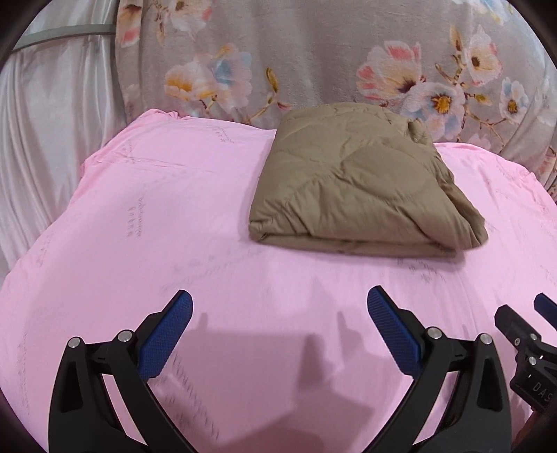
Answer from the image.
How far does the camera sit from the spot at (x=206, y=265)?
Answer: It's about 19.6 cm away.
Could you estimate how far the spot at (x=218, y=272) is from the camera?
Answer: It's about 19.0 cm away.
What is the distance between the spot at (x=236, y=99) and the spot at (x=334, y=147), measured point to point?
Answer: I'd say 42.8 cm.
